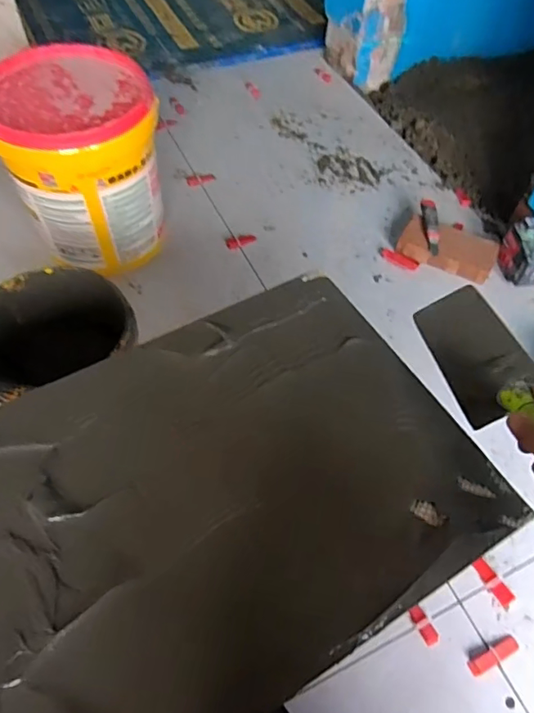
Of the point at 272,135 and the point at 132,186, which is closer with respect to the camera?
the point at 132,186

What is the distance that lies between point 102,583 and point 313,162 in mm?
1274

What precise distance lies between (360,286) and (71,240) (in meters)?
0.644

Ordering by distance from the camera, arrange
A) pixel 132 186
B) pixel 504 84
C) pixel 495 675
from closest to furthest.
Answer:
pixel 495 675
pixel 132 186
pixel 504 84

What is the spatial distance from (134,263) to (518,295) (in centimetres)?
88.9

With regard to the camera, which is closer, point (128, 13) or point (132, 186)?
point (132, 186)

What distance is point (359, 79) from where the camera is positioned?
171.4 cm

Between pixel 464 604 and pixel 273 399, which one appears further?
pixel 464 604

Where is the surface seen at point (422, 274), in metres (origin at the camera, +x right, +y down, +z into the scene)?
(0.368, -0.187, 1.208)

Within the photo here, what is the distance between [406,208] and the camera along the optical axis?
1.352 meters

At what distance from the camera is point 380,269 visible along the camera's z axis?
1.230 meters

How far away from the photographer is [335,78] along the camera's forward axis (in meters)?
1.697

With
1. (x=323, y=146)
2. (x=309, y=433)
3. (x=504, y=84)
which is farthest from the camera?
(x=504, y=84)

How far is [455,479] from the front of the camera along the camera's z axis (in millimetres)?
545

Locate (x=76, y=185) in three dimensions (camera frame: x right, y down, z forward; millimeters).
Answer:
(-349, -311, 982)

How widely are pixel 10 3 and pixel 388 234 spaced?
40.79 inches

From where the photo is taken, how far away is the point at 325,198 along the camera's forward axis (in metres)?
1.371

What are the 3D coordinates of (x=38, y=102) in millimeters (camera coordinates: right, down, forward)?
(-422, -467, 1003)

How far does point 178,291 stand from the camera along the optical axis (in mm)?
1211

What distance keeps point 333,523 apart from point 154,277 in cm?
86.8

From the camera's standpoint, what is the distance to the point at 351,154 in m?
1.479

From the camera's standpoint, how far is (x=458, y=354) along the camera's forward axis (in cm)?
62.8

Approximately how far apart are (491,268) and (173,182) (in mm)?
827
